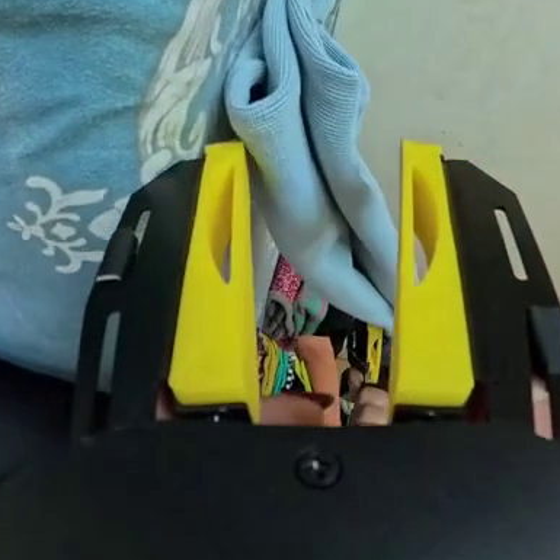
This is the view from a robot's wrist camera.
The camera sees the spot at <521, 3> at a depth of 0.840 m.
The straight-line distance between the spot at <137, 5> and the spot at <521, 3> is 1.244 m.
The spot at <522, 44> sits 0.934 m from the camera.
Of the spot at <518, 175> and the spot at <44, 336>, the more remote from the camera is the spot at <518, 175>.
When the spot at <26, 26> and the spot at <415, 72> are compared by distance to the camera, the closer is the spot at <26, 26>.
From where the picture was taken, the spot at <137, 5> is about 0.102 m away.
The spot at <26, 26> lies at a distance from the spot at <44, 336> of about 0.234 m.
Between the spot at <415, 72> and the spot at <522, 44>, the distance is 0.356 m.
